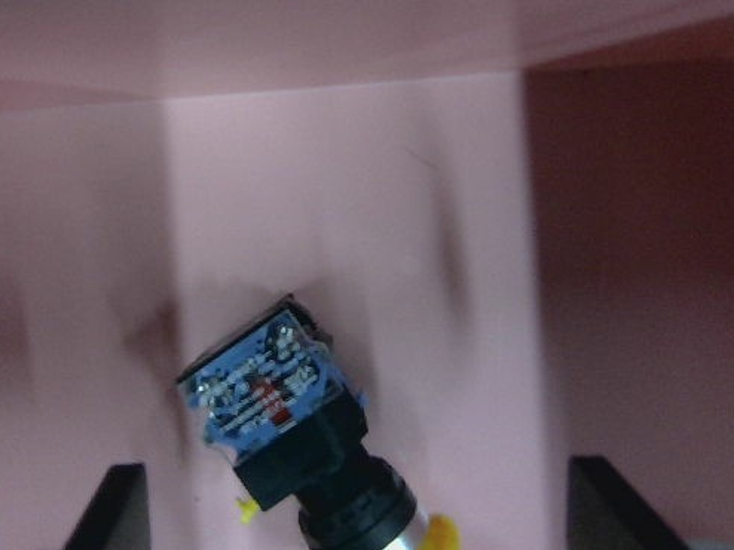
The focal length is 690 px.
How far are you from the button at (278, 397)? Measure from the fingertips.
around 25 millimeters
